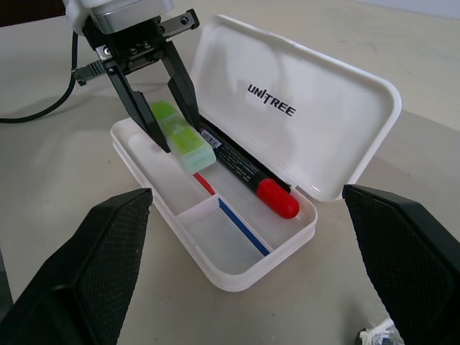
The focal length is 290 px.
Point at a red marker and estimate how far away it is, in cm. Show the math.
Pixel: (264, 186)
Edge pixels: (240, 180), (253, 164)
Size in pixels = sqrt((253 - 240)^2 + (180 - 164)^2) = 21 px
Physical size: about 1.6 cm
Depth = focal length * physical size / size in pixels = 290 * 1.6 / 21 = 22.1 cm
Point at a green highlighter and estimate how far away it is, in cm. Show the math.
Pixel: (190, 149)
Edge pixels: (168, 144), (192, 126)
Size in pixels = sqrt((192 - 168)^2 + (144 - 126)^2) = 30 px
Physical size: about 2.2 cm
Depth = focal length * physical size / size in pixels = 290 * 2.2 / 30 = 21.3 cm
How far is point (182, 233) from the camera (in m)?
0.193
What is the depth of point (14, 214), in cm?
22.6
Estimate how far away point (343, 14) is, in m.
0.589
